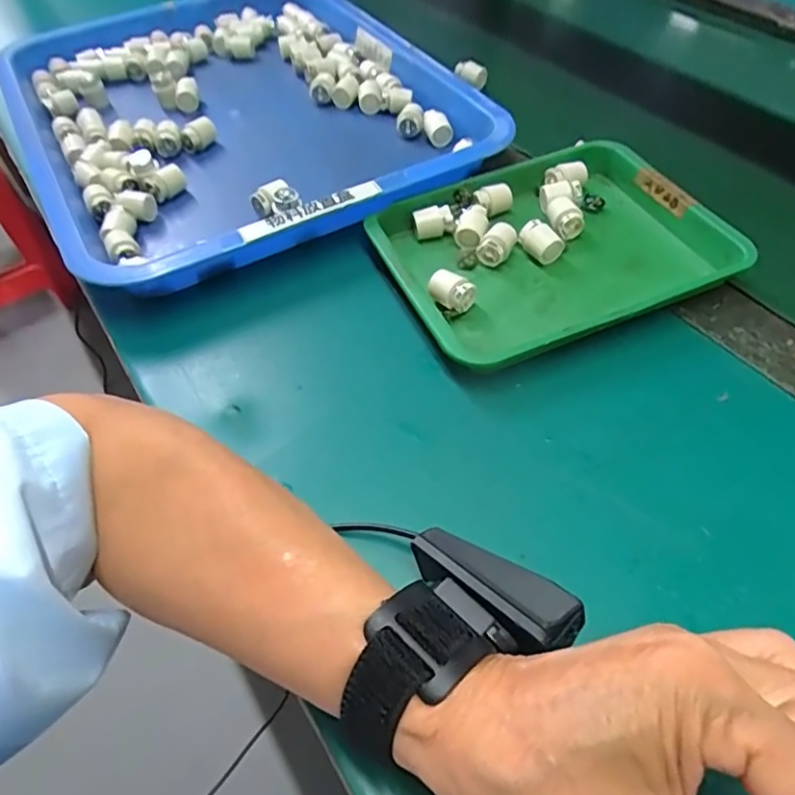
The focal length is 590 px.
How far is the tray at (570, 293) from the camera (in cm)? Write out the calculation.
Opposite edges: (414, 311), (706, 207)
Real size ≈ 21.1 cm
Size in pixels = √((706 - 414)² + (311 - 207)²) = 310 px
Depth = focal length · real size / size in pixels = 590 · 21.1 / 310 = 40.2 cm
